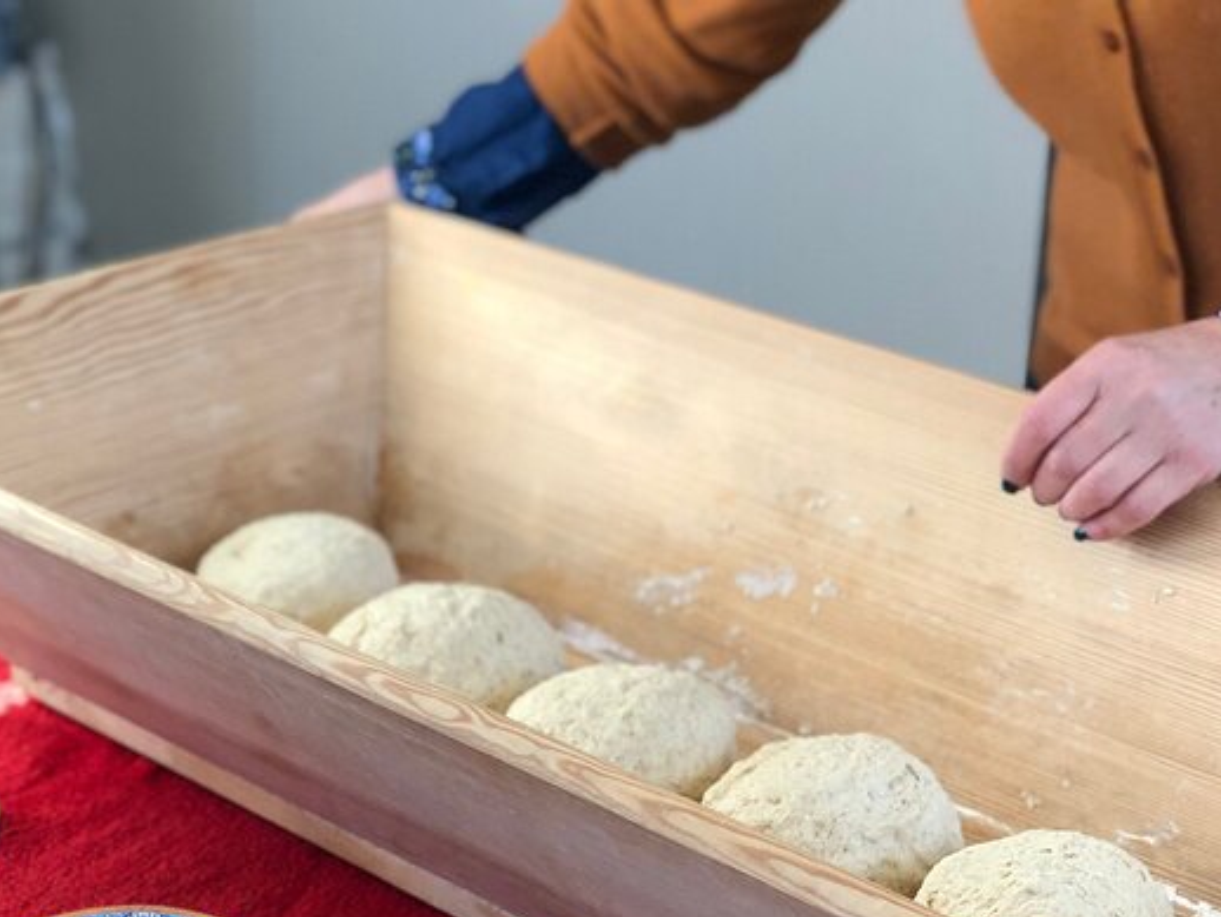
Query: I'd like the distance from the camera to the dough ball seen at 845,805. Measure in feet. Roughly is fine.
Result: That's 4 ft.
